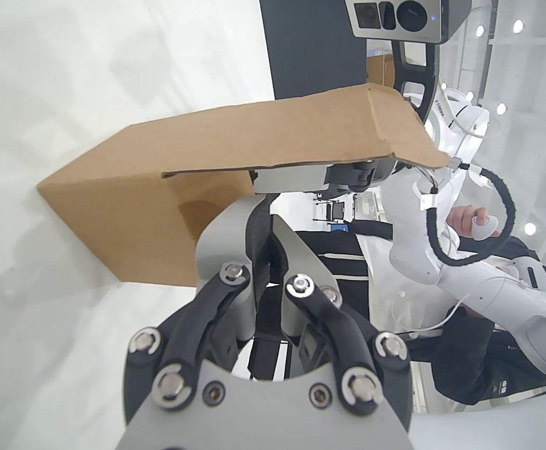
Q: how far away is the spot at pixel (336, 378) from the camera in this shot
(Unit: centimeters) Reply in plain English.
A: Somewhere near 6.2 centimetres.
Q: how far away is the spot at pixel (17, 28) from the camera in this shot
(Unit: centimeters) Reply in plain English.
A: Somewhere near 10.4 centimetres.
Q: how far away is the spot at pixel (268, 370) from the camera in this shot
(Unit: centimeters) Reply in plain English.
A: Somewhere near 140.4 centimetres.
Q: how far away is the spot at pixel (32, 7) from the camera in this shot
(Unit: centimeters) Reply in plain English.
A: Somewhere near 10.8 centimetres.
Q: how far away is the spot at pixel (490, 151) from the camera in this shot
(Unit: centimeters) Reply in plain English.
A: Somewhere near 528.0 centimetres.
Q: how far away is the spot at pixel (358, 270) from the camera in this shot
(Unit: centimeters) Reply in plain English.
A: Somewhere near 71.7 centimetres.
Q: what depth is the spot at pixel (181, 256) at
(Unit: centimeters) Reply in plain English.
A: The depth is 13.3 centimetres.
